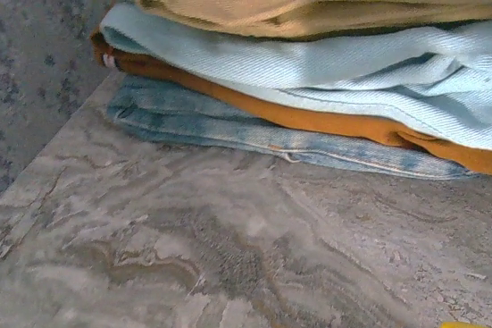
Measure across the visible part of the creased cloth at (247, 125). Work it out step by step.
True size ≈ 22.8 cm
Opposite edges: (110, 103), (438, 158)
Size in pixels = √((438 - 110)² + (158 - 103)²) = 333 px
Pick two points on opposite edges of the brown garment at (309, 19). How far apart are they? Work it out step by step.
True size ≈ 15.1 cm
Opposite edges: (170, 19), (491, 19)
Size in pixels = 491 - 170 = 321 px
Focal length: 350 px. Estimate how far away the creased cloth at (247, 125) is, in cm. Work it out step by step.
Distance from the camera = focal length · true size / size in pixels = 350 · 22.8 / 333 = 24.0 cm
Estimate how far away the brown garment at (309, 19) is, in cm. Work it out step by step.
Distance from the camera = focal length · true size / size in pixels = 350 · 15.1 / 321 = 16.5 cm
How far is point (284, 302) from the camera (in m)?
0.183
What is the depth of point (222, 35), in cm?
19.2
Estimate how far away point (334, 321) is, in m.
0.175
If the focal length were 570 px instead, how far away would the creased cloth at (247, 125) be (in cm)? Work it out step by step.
Distance from the camera = focal length · true size / size in pixels = 570 · 22.8 / 333 = 39.0 cm
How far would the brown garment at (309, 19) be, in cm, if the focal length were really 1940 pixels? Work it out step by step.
Distance from the camera = focal length · true size / size in pixels = 1940 · 15.1 / 321 = 91.3 cm
